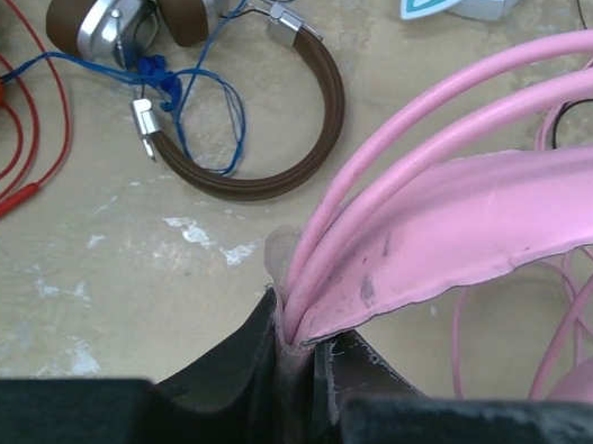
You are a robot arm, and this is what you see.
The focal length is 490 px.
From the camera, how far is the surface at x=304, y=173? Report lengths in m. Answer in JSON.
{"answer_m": 0.359}
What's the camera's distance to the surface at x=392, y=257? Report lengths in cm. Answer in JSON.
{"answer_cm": 9.7}
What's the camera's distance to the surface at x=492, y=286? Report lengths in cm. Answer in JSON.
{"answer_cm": 37.4}
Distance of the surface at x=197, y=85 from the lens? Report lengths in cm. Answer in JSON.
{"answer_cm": 39.4}
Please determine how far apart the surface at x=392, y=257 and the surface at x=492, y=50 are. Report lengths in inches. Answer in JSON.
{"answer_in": 14.8}
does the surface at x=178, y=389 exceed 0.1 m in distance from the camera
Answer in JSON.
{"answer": false}
